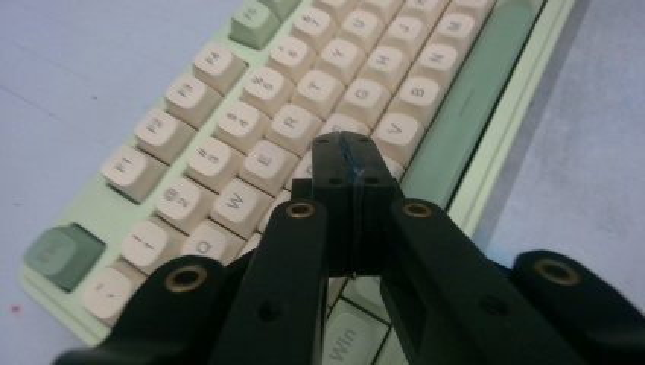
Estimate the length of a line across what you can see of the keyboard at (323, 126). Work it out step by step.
Actual size ≈ 20.2 cm
Endpoints: (72, 201), (547, 61)
Apparent size = √((547 - 72)² + (201 - 61)²) = 495 px
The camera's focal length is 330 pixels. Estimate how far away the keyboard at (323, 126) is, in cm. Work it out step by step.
Depth = focal length × actual size / apparent size = 330 × 20.2 / 495 = 13.5 cm
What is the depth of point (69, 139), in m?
0.19
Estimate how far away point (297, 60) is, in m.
0.14
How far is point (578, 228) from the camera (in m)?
0.12
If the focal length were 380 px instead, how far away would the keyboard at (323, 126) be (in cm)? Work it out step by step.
Depth = focal length × actual size / apparent size = 380 × 20.2 / 495 = 15.5 cm
